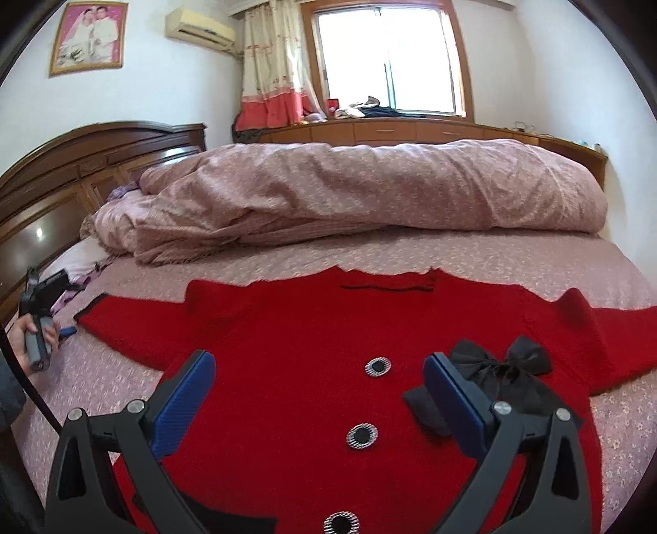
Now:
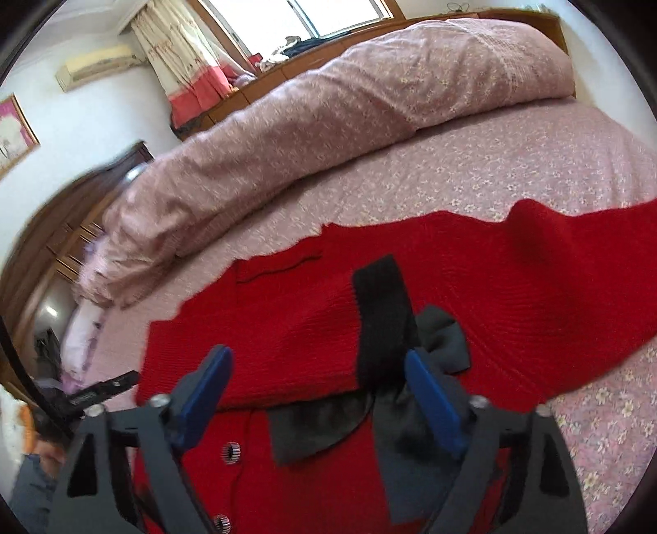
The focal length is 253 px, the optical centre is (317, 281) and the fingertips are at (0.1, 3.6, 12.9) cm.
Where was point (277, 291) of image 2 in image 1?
[390, 303]
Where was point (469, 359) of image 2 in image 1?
[551, 367]
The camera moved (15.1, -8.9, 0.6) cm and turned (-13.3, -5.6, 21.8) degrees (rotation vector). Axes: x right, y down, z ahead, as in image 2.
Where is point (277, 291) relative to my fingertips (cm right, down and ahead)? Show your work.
Same point in image 1: (390, 303)
Lens distortion: small
Without the rotation = (390, 303) rotated by (13.3, 5.6, -21.8) degrees = (411, 210)
Shift in x = 411 - 277 = 134 px
Pixels from centre = 411 - 317 = 94 px
Depth = (focal length × move right - pixels from centre × move ahead) / shift = (253 × 15.1 - 94 × 0.6) / 134 = (3820.3 - 56.4) / 134 = 3763.9 / 134 = 28.1 cm
Right of the camera = (x - centre x) × depth / focal length = (277 - 317) × 28.1 / 253 = -4.4 cm
Down from the camera = (y - centre y) × depth / focal length = (291 - 281) × 28.1 / 253 = 1.1 cm
Offset = (right, down, depth) - fingertips = (-4.4, 1.1, 28.1) - (0.1, 3.6, 12.9) = (-4.5, -2.5, 15.2) cm
Between the fingers? no
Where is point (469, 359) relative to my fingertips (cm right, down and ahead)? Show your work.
Same point in image 1: (551, 367)
Lens distortion: too large to triangulate
Depth by eye ≈ 12.7 cm
Right of the camera ≈ 9.2 cm
Down from the camera ≈ 4.7 cm
Offset = (right, down, depth) - fingertips = (9.2, 4.7, 12.7) - (0.1, 3.6, 12.9) = (9.1, 1.1, -0.2) cm
Between the fingers? no
